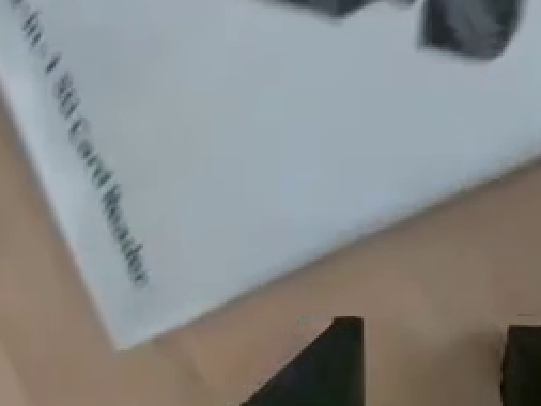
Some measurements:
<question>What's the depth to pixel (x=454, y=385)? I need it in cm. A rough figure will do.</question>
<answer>About 11cm.</answer>
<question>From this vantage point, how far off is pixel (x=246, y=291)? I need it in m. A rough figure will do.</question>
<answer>Around 0.13m.</answer>
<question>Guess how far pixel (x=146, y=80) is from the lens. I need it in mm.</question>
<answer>The camera is 134mm from pixel (x=146, y=80).</answer>
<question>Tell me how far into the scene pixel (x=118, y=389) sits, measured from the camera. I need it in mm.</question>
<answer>Looks like 149mm.</answer>
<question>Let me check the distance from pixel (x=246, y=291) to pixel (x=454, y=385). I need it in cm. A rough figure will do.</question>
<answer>Close to 4cm.</answer>
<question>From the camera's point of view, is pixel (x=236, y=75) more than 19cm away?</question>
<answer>no</answer>
